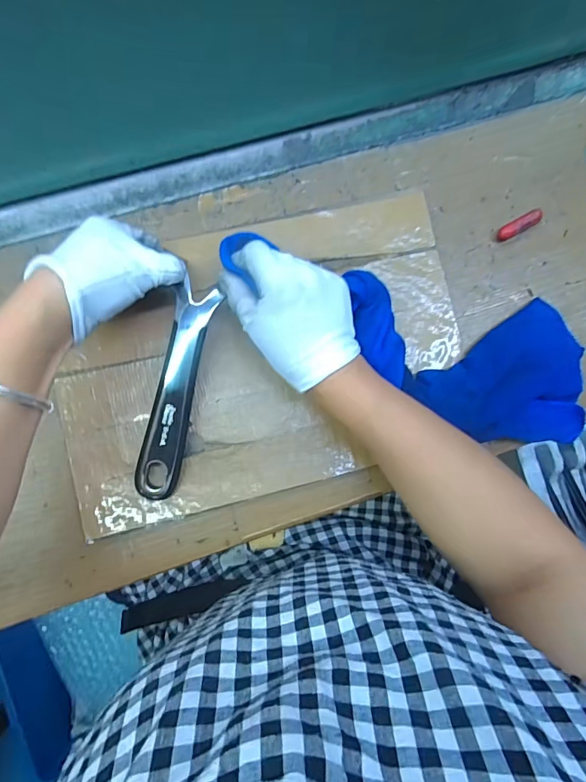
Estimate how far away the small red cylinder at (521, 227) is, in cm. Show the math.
Opposite edges: (495, 238), (542, 213)
Real size ≈ 5.2 cm
Size in the image = √((542 − 495)² + (238 − 213)²) = 53 px
Focal length ≈ 420 px
Depth = focal length × real size ÷ size in the image = 420 × 5.2 ÷ 53 = 41.2 cm
